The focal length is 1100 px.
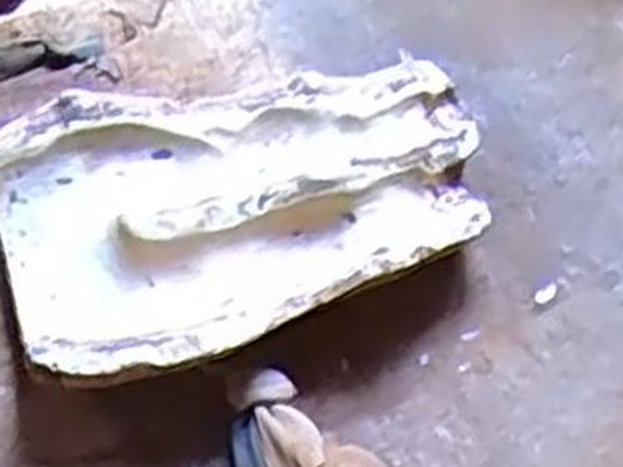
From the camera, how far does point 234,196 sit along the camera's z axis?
0.809 m

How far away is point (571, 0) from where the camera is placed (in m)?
0.955

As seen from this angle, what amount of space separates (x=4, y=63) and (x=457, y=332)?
0.418 meters

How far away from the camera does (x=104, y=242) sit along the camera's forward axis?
784mm

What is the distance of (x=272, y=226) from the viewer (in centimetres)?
79.8

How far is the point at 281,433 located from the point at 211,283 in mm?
124

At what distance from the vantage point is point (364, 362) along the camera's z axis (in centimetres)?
79.9

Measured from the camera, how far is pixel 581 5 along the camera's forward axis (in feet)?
3.129

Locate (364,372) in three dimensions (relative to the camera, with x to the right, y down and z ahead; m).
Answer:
(0.038, 0.101, 0.797)

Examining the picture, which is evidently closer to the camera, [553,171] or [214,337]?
[214,337]

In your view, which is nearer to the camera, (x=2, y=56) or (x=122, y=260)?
(x=122, y=260)

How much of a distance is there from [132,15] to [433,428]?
16.50 inches

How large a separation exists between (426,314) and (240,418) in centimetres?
16.3

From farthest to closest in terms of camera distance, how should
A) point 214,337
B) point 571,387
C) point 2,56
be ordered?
point 2,56 → point 571,387 → point 214,337

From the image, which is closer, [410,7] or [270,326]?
[270,326]

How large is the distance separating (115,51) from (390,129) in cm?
23.9

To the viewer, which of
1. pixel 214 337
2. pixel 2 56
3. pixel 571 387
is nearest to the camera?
pixel 214 337

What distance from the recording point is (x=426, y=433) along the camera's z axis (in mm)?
777

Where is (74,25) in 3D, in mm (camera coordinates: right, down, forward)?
(-193, -169, 903)

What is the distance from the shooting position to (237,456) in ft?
2.446

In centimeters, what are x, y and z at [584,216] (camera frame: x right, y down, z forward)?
(21.5, -1.4, 86.2)

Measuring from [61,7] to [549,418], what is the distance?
0.515 meters

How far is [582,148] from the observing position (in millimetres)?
890
